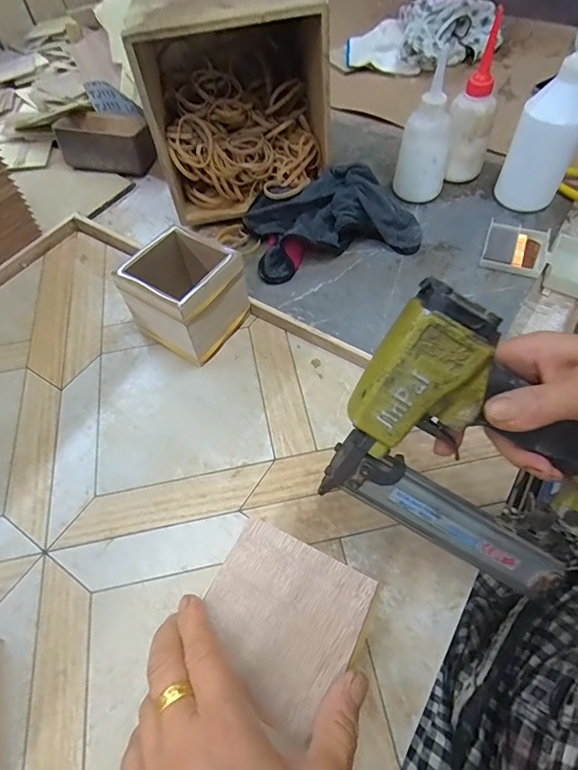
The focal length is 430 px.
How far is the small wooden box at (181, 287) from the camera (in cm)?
44.0
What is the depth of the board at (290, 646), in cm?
24.2
